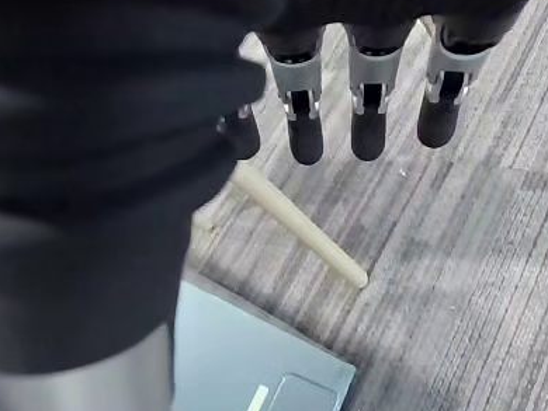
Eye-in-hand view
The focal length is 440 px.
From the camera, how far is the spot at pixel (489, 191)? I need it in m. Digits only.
0.53

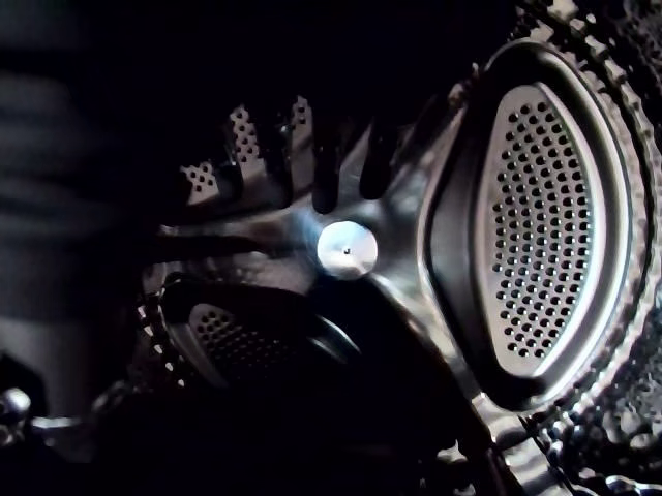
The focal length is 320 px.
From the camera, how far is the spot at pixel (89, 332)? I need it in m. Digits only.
0.09

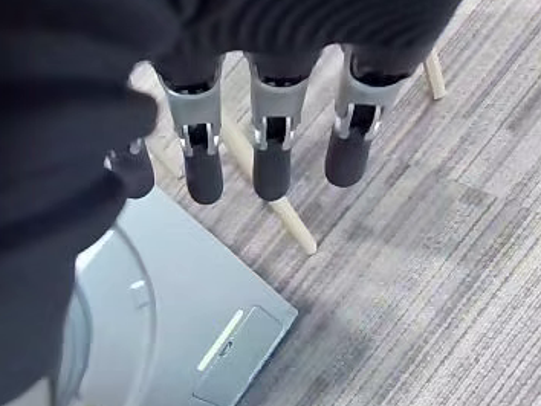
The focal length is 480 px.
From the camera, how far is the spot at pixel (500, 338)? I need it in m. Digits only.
0.61

